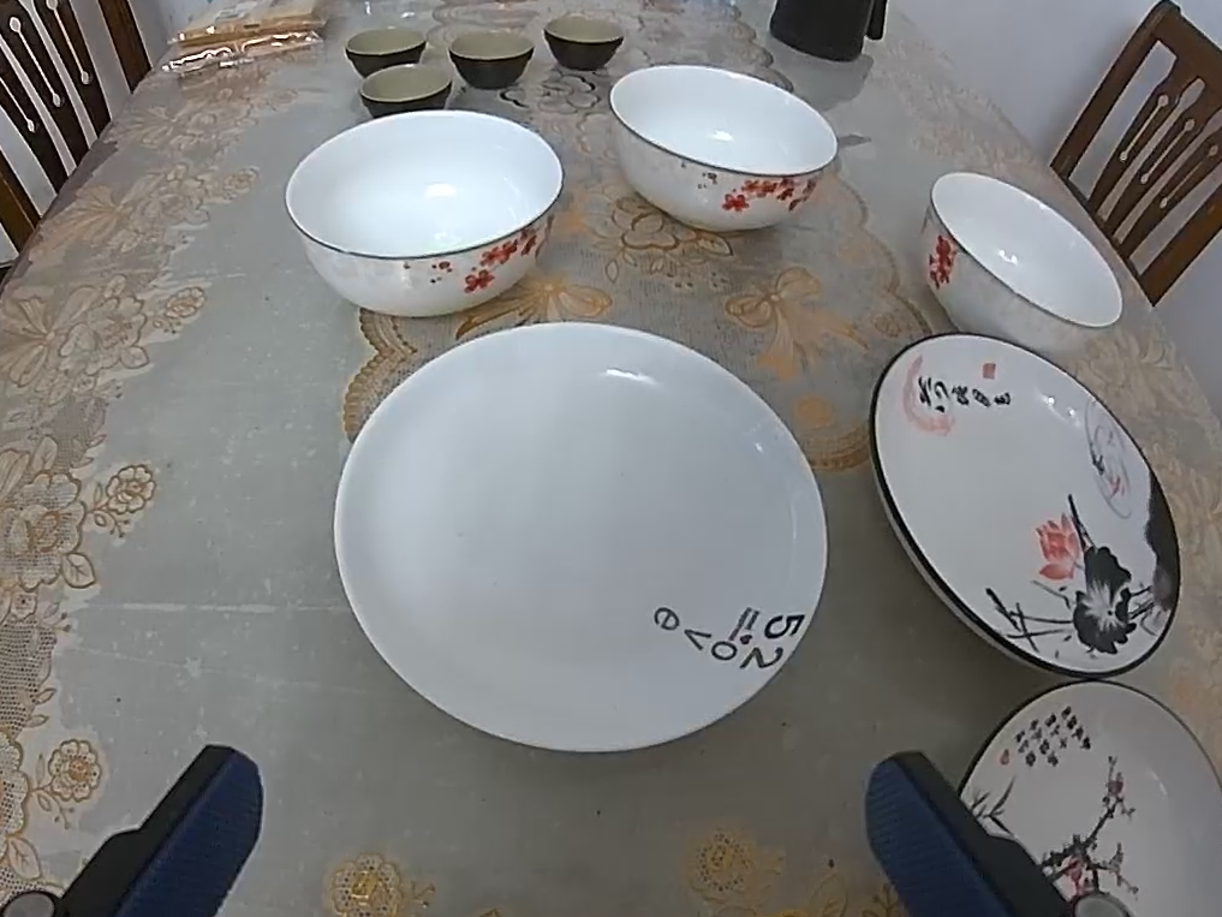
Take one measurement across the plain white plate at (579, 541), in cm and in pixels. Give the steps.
True size: about 17.6 cm
Edges: (333, 538), (826, 538)
Size in pixels = 826 - 333 = 493 px
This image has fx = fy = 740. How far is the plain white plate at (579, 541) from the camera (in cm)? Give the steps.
Distance from the camera = focal length * true size / size in pixels = 740 * 17.6 / 493 = 26.4 cm
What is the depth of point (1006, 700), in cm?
26.0
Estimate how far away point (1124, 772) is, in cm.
23.3
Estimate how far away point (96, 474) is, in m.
0.287
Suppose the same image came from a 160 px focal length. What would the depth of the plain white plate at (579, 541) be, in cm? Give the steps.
Distance from the camera = focal length * true size / size in pixels = 160 * 17.6 / 493 = 5.7 cm
